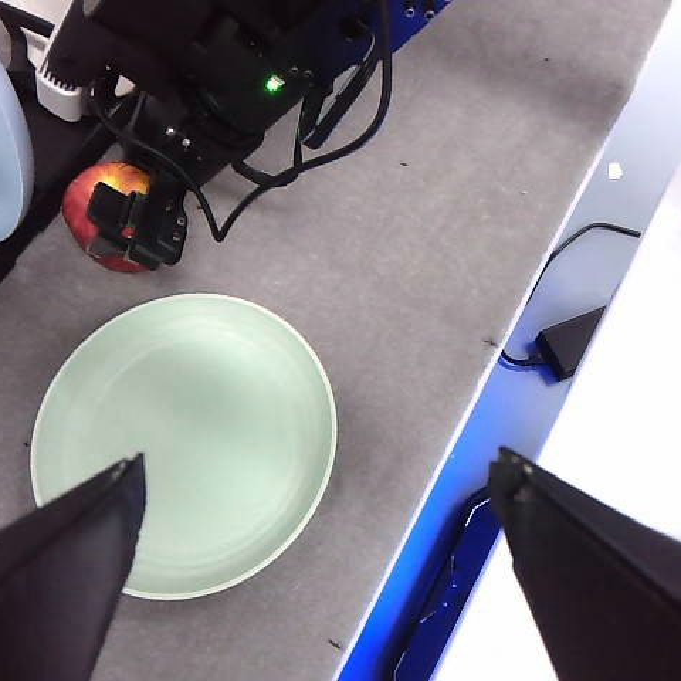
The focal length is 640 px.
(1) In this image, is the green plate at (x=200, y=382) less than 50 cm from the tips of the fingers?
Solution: Yes
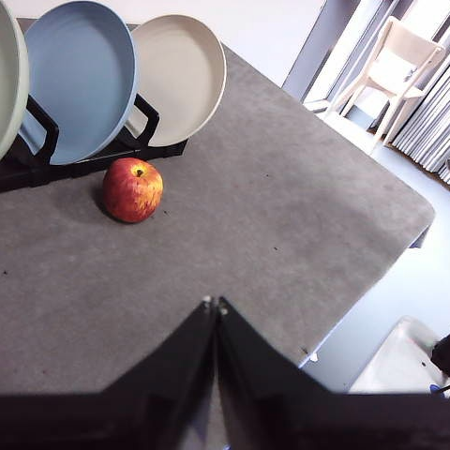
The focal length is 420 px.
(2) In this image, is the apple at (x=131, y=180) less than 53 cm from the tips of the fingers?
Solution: Yes
